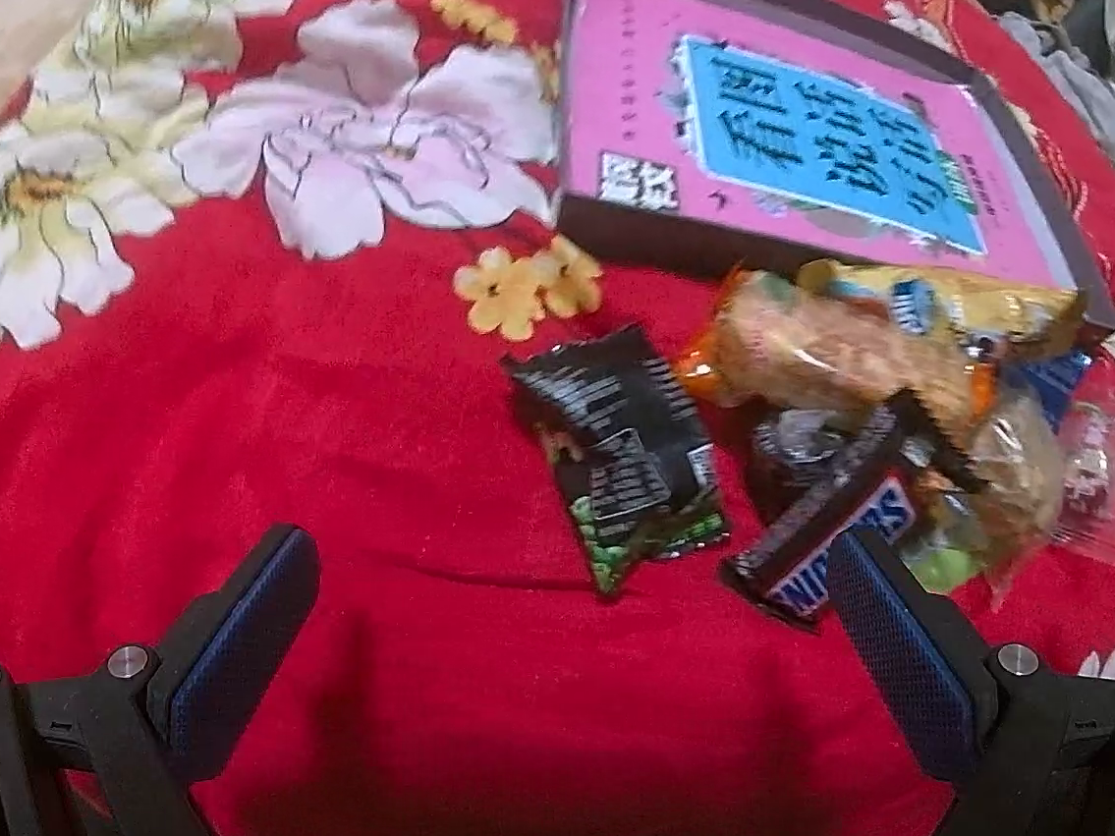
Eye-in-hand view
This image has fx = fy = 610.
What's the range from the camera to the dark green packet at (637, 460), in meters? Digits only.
0.15
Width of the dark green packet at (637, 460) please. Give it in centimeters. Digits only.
4
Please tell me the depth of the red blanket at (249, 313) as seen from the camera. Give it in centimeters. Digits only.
17
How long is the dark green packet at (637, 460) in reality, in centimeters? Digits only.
7
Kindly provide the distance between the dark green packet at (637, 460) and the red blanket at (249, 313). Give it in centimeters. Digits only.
12
